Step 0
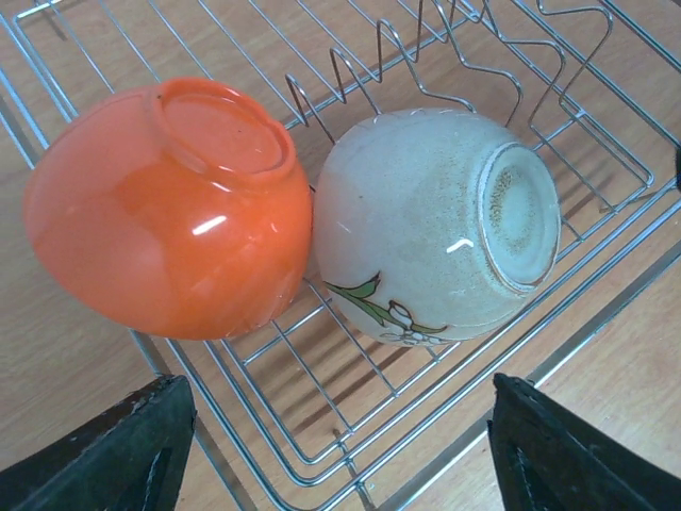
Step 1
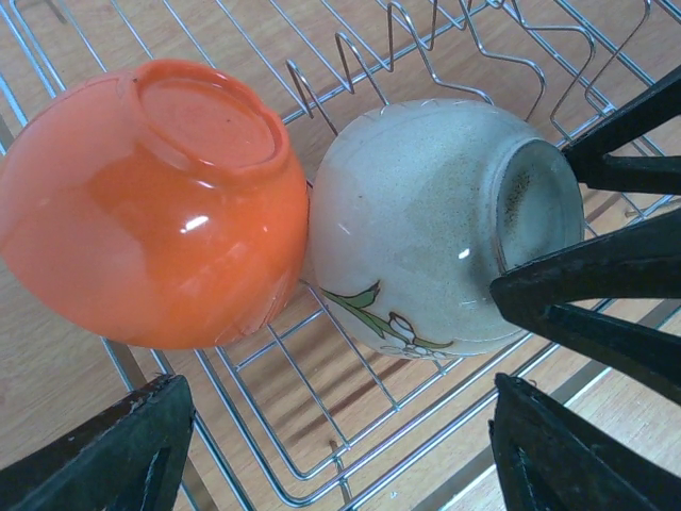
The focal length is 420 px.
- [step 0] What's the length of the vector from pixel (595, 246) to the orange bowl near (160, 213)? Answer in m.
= 0.271
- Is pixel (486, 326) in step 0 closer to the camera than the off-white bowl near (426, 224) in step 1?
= no
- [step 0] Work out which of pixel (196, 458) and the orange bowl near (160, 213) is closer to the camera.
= orange bowl near (160, 213)
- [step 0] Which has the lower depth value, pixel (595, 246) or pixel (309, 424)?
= pixel (309, 424)
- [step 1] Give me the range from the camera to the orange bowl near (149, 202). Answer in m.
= 0.123
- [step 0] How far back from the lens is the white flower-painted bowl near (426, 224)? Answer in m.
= 0.152
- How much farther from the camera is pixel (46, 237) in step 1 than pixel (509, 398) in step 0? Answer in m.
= 0.040
